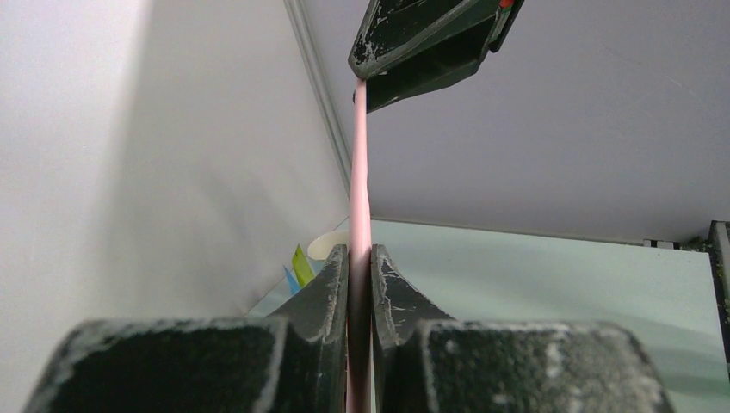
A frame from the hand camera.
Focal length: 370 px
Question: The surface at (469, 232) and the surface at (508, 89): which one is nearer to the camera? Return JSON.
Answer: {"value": "surface at (508, 89)"}

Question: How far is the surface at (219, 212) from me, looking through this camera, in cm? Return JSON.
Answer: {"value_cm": 68.8}

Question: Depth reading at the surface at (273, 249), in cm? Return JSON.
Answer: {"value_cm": 79.0}

